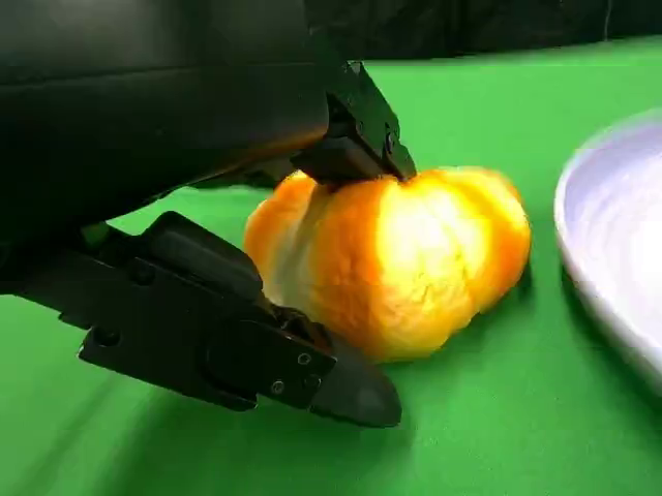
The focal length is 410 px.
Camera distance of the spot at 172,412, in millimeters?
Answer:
134 mm
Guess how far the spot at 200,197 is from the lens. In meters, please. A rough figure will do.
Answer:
0.25 m
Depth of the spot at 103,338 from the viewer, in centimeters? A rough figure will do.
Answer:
8 cm
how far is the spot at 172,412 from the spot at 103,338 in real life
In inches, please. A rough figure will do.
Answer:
3 in
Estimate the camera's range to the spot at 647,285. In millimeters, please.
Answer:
137 mm
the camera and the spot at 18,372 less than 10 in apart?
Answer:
Yes
